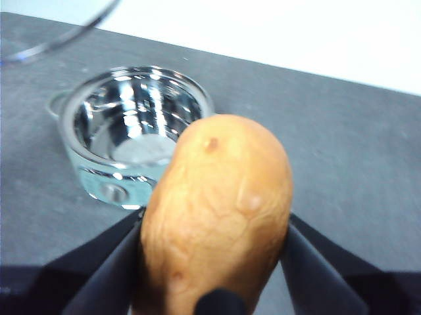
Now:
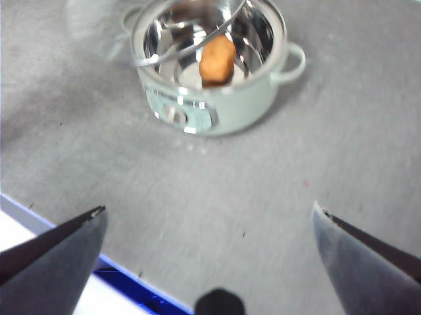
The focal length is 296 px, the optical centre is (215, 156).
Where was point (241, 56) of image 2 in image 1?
[173, 129]
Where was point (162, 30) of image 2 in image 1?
[92, 111]
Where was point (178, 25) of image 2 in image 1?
[108, 105]
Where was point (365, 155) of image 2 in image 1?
[300, 205]
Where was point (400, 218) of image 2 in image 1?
hidden
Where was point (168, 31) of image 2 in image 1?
[98, 112]
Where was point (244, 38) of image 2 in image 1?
[173, 113]
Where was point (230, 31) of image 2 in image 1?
[160, 108]
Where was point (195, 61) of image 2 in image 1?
[127, 138]
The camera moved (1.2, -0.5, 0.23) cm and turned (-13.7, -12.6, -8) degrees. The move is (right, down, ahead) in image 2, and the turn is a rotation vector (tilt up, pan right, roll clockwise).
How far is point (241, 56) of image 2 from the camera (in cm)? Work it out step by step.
Same point in image 1: (173, 129)
Lens distortion: small
With the camera's turn undone = (173, 129) rotated by (13.7, 12.6, 8) degrees = (248, 54)
Shift in x = 248 - 241 = 7 px, too small to triangulate
Estimated depth ≈ 55.1 cm
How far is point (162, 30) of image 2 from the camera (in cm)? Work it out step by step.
Same point in image 1: (92, 111)
Lens distortion: small
With the camera's turn undone = (92, 111) rotated by (13.7, 12.6, 8) degrees = (169, 27)
Shift in x = 169 - 162 = 7 px, too small to triangulate
Estimated depth ≈ 51.3 cm
